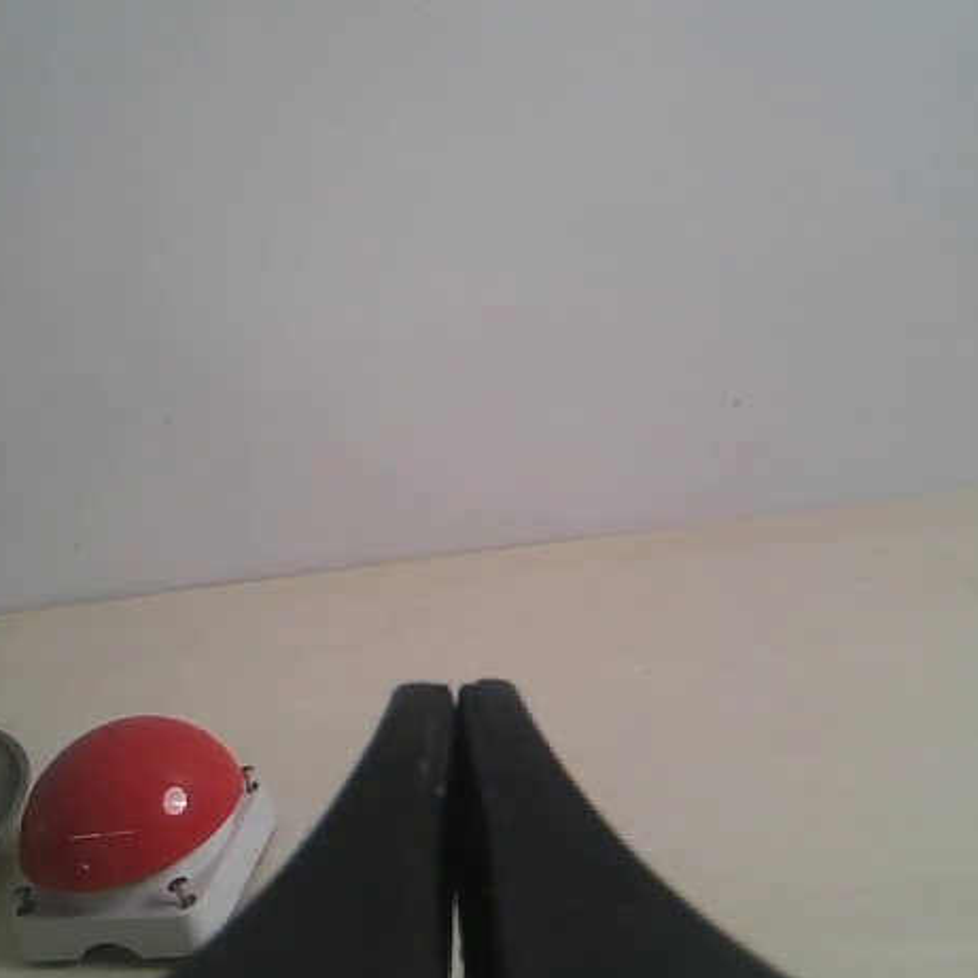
### Quick one: depth of the button at (126, 802), in inches? Digits only.
16.1

### Does the button at (126, 802) measure wider than 2.7 inches across?
Yes.

